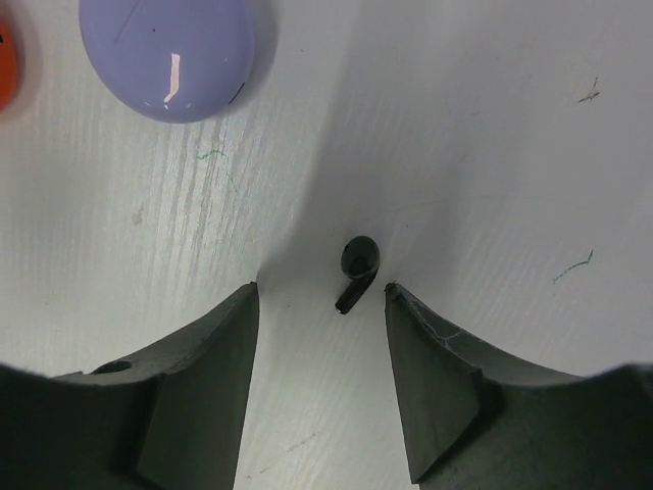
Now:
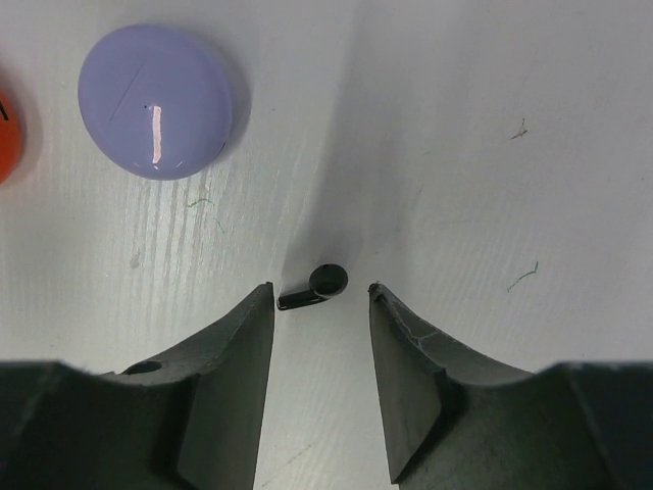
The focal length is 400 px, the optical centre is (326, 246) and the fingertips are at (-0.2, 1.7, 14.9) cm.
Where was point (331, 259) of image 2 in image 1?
[358, 229]
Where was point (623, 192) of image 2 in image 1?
out of view
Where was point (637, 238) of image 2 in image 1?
out of view
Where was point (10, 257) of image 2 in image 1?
[5, 202]
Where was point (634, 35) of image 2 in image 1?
out of view
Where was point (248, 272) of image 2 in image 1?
[261, 238]
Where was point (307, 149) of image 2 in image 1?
[338, 99]
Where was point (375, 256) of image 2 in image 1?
[406, 230]
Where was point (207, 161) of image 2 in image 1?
[222, 104]
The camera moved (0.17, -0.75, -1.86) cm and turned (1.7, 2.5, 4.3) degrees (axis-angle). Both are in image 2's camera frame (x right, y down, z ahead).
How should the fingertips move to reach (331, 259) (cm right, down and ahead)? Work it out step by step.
In image 1: (358, 229)
Lens distortion: small
With the camera's turn undone = (358, 229) rotated by (-1.7, -2.5, -4.3) degrees = (340, 239)
Shift in y = 239 − 259 = -20 px
Pixels from centre = 239 − 246 = -7 px
Depth = (focal length × move down − pixels from centre × move ahead) ÷ shift = (400 × (-0.75) − (-7) × (-1.86)) ÷ (-20) = (-300 − 13.02) ÷ (-20) = -313.02 ÷ (-20) = 15.7 cm
Right of the camera = (x − centre x) × depth ÷ focal length = (331 − 326) × 15.7 ÷ 400 = 0.2 cm
Down from the camera = (y − centre y) × depth ÷ focal length = (259 − 246) × 15.7 ÷ 400 = 0.5 cm
Offset = (right, down, depth) − fingertips = (0.2, 0.5, 15.7) − (-0.2, 1.7, 14.9) = (0.4, -1.2, 0.8) cm
Between the fingers? maybe
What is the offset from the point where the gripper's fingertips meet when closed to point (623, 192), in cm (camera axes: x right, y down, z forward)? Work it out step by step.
In image 1: out of view, so can't triangulate
Estimated depth ≈ 15.5 cm
Right of the camera ≈ 11.7 cm
Down from the camera ≈ -2.1 cm
Offset = (right, down, depth) − fingertips = (11.7, -2.1, 15.5) − (-0.2, 1.7, 14.9) = (11.9, -3.8, 0.6) cm
Between the fingers? no
